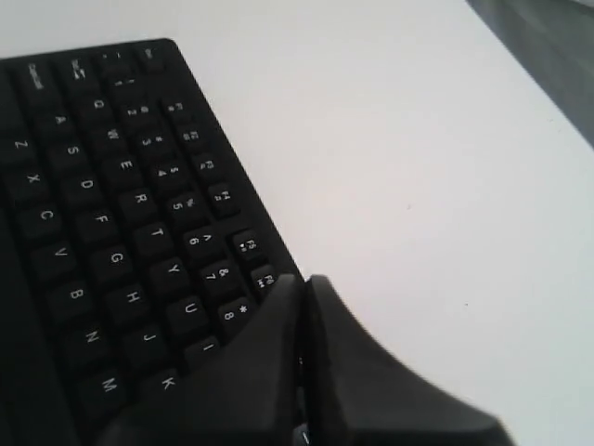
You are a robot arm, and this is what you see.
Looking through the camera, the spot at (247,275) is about 20.8 centimetres away.
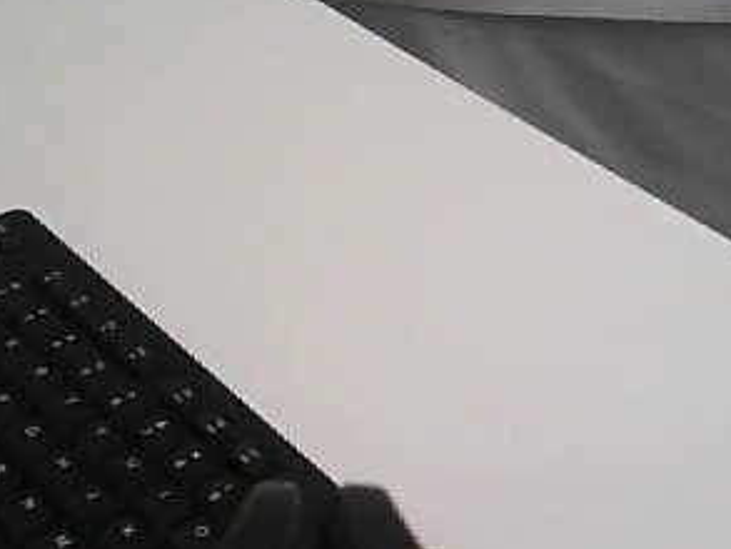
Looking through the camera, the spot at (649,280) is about 62.8 centimetres away.
